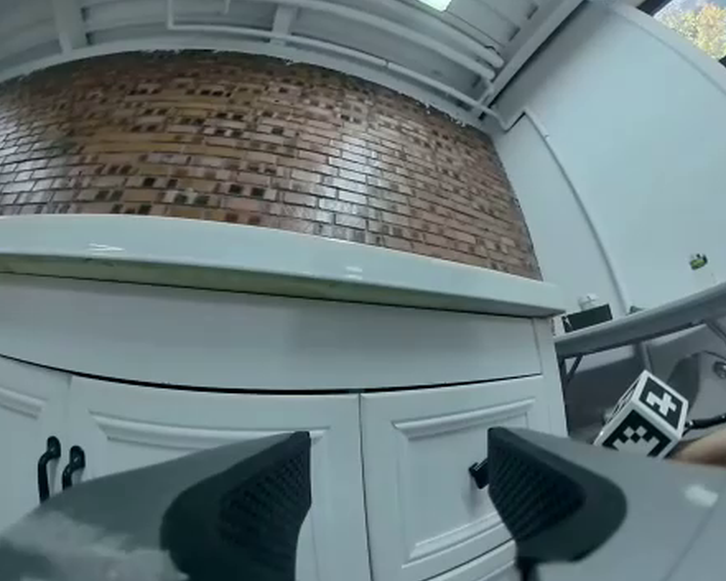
**Along the viewing direction, how far away is pixel (392,494)? Round it.**
0.20 m

**Find which of pixel (377,162) and pixel (491,112) lies farther from the camera.**
pixel (491,112)

**What's the distance from my viewpoint to pixel (455,218)? Round it.**
1.09 m

**distance from camera to pixel (407,298)? Round it.**
0.27 m

**Distance of pixel (285,107) from camera < 0.7 m? (yes/no)**
no

**How far does the camera sit from pixel (438,278)? Round it.**
0.27 m

**Determine the distance from pixel (377,162) to pixel (491,112). Round it.**
1.23 m

